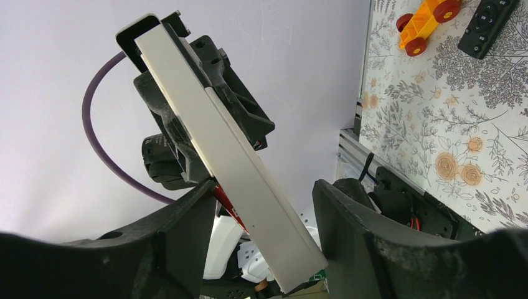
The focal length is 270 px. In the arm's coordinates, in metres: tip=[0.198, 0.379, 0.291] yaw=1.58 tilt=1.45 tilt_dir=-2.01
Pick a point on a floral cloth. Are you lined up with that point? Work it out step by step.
Floral cloth: at (444, 118)
Spot straight below the gripper: right of the picture
Offset right in the picture ≈ -0.200 m
Offset up in the picture ≈ -0.037 m
Picture right, in the arm's axes = (cos(yaw), sin(yaw)) = (cos(1.58), sin(1.58)) = (-0.009, 1.000)
Picture up, in the arm's axes = (-sin(yaw), cos(yaw)) = (-1.000, -0.009)
Move = offset right · picture right + offset up · picture up = -0.200 · (-0.009, 1.000) + (-0.037) · (-1.000, -0.009) = (0.039, -0.200) m
Target = tip + move = (0.198, 0.379) + (0.039, -0.200) = (0.237, 0.179) m
Length of the move = √(0.039² + (-0.200)²) = 0.204 m
Lined up (within 0.02 m)? 0.204 ≥ 0.02, so no
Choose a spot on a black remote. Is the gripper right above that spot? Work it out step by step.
Black remote: at (477, 46)
Spot straight below the gripper: right of the picture
Offset right in the picture ≈ -0.165 m
Offset up in the picture ≈ 0.061 m
Picture right, in the arm's axes = (cos(yaw), sin(yaw)) = (cos(1.58), sin(1.58)) = (-0.009, 1.000)
Picture up, in the arm's axes = (-sin(yaw), cos(yaw)) = (-1.000, -0.009)
Move = offset right · picture right + offset up · picture up = -0.165 · (-0.009, 1.000) + 0.061 · (-1.000, -0.009) = (-0.060, -0.166) m
Target = tip + move = (0.198, 0.379) + (-0.060, -0.166) = (0.138, 0.213) m
Length of the move = √((-0.060)² + (-0.166)²) = 0.177 m
Lined up (within 0.02 m)? 0.177 ≥ 0.02, so no
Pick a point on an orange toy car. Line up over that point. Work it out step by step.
Orange toy car: at (414, 23)
Spot straight below the gripper: right of the picture
Offset right in the picture ≈ -0.272 m
Offset up in the picture ≈ 0.087 m
Picture right, in the arm's axes = (cos(yaw), sin(yaw)) = (cos(1.58), sin(1.58)) = (-0.009, 1.000)
Picture up, in the arm's axes = (-sin(yaw), cos(yaw)) = (-1.000, -0.009)
Move = offset right · picture right + offset up · picture up = -0.272 · (-0.009, 1.000) + 0.087 · (-1.000, -0.009) = (-0.085, -0.273) m
Target = tip + move = (0.198, 0.379) + (-0.085, -0.273) = (0.113, 0.106) m
Length of the move = √((-0.085)² + (-0.273)²) = 0.286 m
Lined up to begin with (within 0.02 m)? 0.286 ≥ 0.02, so no
